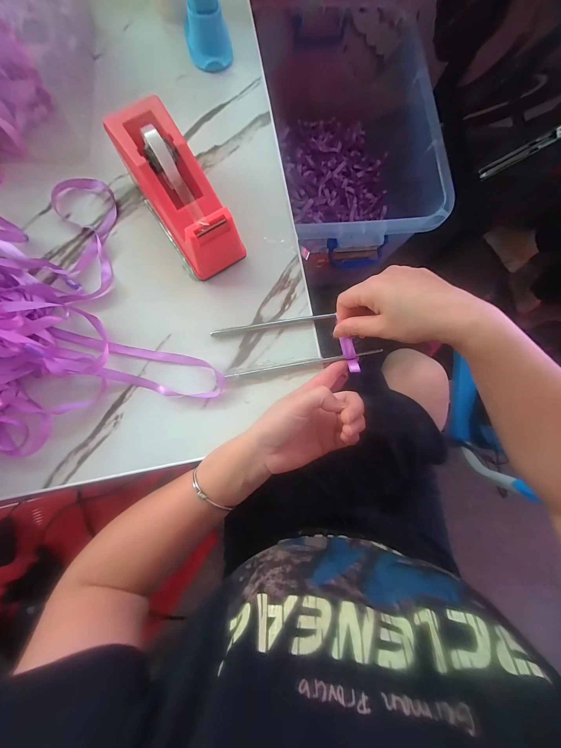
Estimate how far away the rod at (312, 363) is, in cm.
30.2
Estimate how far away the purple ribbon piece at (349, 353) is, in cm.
30.2
